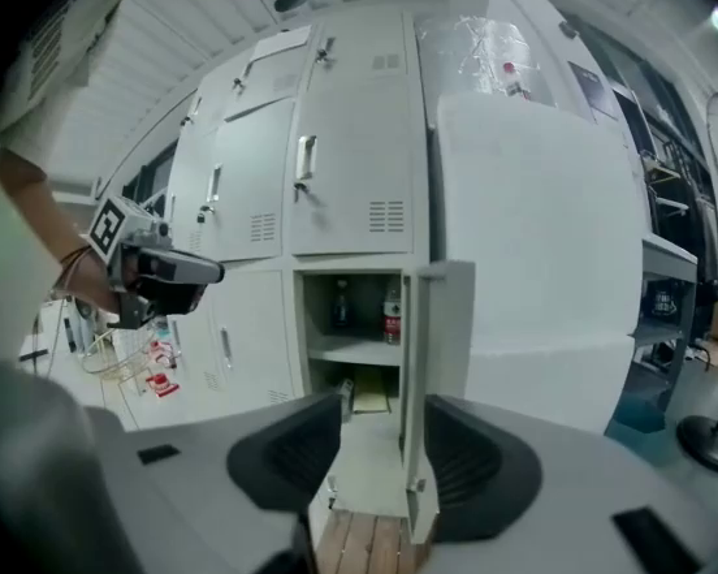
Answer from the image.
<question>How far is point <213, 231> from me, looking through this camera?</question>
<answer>47.4 centimetres</answer>
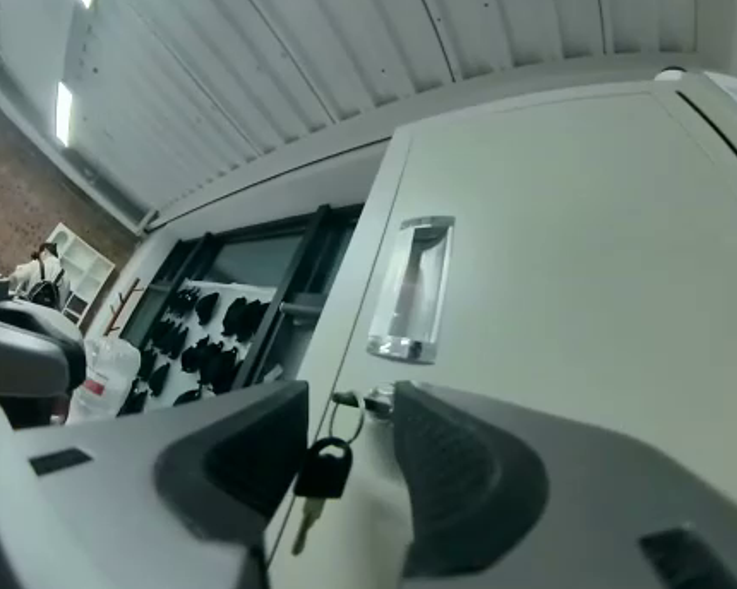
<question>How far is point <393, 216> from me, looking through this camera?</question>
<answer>20.7 centimetres</answer>
